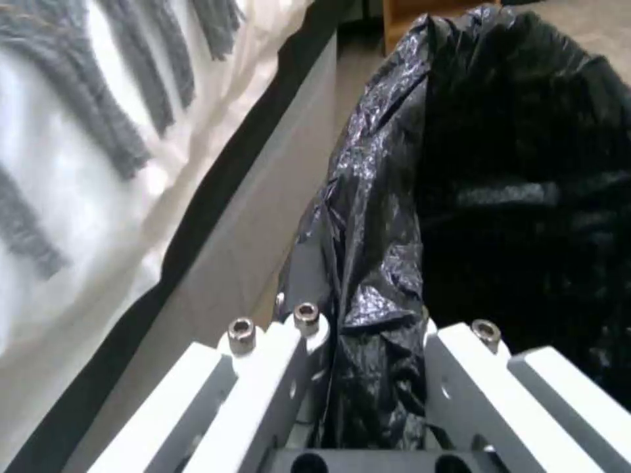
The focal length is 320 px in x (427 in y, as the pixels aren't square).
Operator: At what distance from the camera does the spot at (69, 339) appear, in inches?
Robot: 7.6
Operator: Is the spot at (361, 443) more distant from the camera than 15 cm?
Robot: no
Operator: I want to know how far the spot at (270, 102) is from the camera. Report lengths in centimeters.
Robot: 54.4
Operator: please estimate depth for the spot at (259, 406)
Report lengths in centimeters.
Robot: 7.0
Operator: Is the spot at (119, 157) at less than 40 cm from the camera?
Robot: yes
